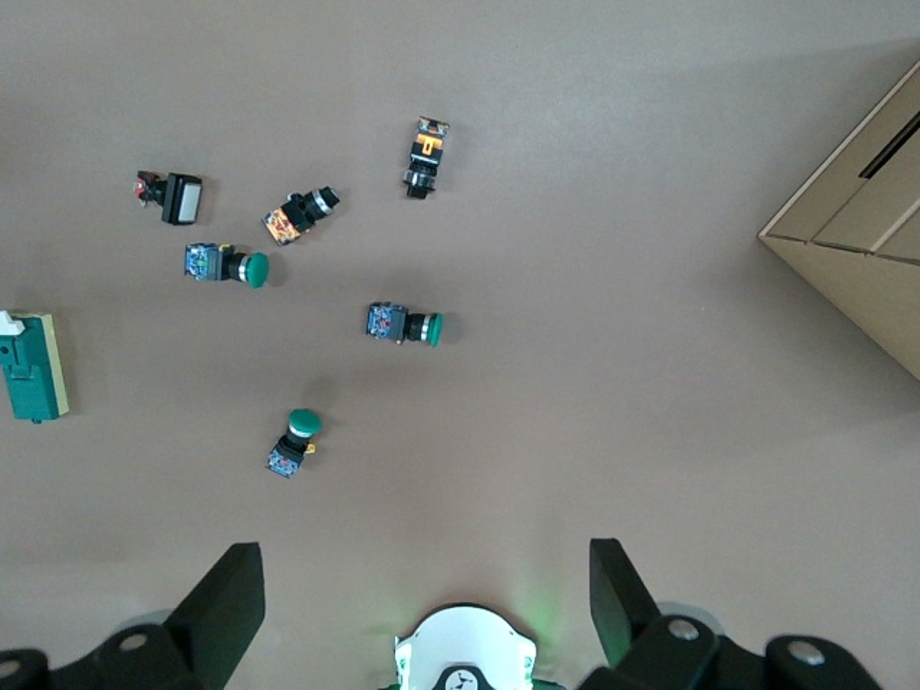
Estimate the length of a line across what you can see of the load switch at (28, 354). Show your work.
Real size ≈ 12.5 cm
Opposite edges: (20, 314), (42, 421)
Apparent size = √((42 − 20)² + (421 − 314)²) = 109 px
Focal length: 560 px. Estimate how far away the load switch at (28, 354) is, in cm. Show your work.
Depth = focal length × real size ÷ apparent size = 560 × 12.5 ÷ 109 = 64.2 cm
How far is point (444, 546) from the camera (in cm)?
70.9
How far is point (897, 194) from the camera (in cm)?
44.1
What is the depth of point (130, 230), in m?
0.598
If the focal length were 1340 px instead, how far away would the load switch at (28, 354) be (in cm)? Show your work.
Depth = focal length × real size ÷ apparent size = 1340 × 12.5 ÷ 109 = 153.7 cm
